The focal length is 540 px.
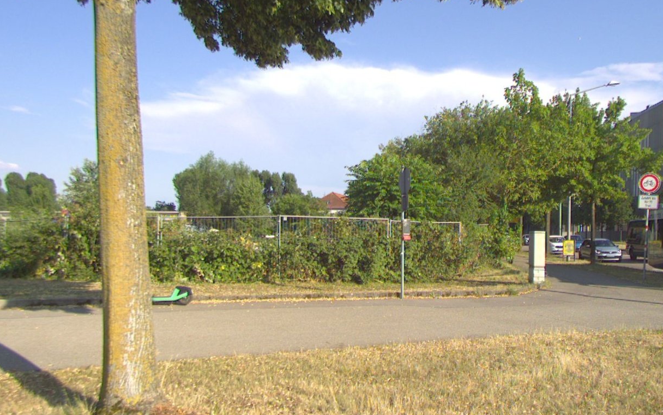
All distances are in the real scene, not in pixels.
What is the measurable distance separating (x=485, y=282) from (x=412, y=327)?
27.4 ft

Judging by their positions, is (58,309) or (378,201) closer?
(58,309)

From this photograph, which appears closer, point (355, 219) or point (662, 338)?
point (662, 338)

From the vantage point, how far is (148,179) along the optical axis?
12.7 ft

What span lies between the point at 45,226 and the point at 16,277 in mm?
1695

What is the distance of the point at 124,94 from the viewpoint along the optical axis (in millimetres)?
3797

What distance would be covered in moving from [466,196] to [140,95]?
62.5ft

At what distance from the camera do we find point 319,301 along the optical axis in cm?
1058

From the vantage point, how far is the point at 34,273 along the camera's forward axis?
17629mm

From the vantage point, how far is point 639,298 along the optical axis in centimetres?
1239

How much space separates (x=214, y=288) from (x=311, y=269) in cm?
385

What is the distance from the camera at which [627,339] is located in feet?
23.8

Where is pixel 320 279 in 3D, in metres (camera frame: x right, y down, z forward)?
(-0.30, 2.04, 15.87)

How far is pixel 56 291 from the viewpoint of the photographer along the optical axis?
37.2 feet

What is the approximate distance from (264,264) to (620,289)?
996cm

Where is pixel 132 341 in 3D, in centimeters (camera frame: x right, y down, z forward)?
(-247, 161, 683)

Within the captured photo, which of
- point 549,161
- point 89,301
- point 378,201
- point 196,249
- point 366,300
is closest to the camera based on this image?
point 89,301

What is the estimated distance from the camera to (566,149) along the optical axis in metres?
22.1

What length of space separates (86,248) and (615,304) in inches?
568

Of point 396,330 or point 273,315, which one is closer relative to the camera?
point 396,330

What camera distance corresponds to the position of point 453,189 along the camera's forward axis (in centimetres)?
2092

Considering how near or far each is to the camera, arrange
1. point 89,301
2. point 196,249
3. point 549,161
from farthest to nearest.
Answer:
point 549,161, point 196,249, point 89,301

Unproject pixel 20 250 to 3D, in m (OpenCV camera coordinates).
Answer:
(-9.86, 1.36, 17.86)
